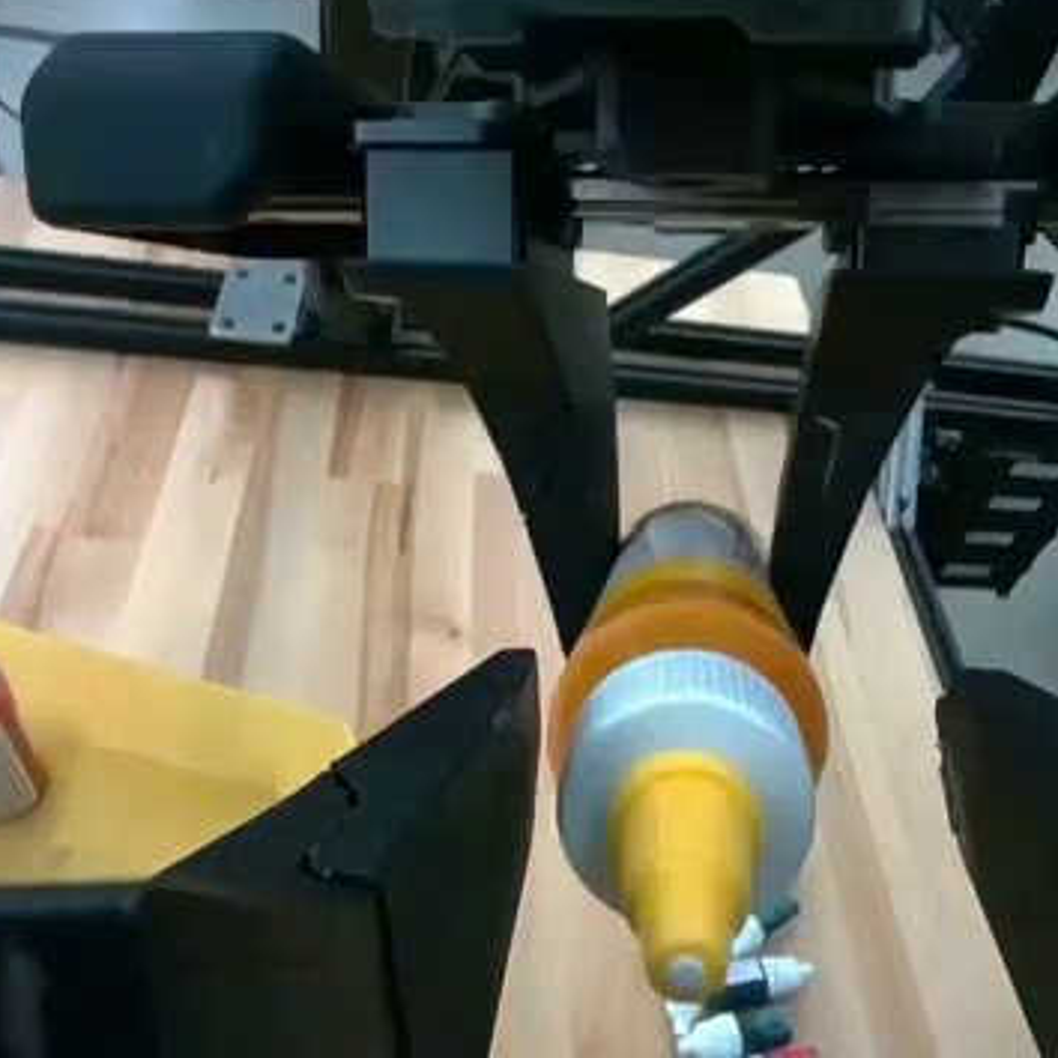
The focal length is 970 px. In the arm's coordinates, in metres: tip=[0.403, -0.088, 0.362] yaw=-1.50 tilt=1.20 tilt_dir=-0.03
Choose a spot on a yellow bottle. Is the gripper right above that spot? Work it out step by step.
Yellow bottle: pixel (691, 715)
Going straight down, the gripper lands at: (752, 698)
Error right in the image: about -0.009 m
Error up in the image: about -0.008 m
Image right, in the arm's axes = (cos(yaw), sin(yaw)) = (cos(-1.50), sin(-1.50)) = (0.071, -0.997)
Image up, in the arm's axes = (-sin(yaw), cos(yaw)) = (0.997, 0.071)
Move = error right * image right + error up * image up = -0.009 * (0.071, -0.997) + (-0.008) * (0.997, 0.071) = (-0.009, 0.008) m
Target = tip + move = (0.403, -0.088) + (-0.009, 0.008) = (0.394, -0.080) m
Distance to move = sqrt((-0.009)^2 + 0.008^2) = 0.012 m
Lined up (within 0.02 m)? 0.012 < 0.02, so yes
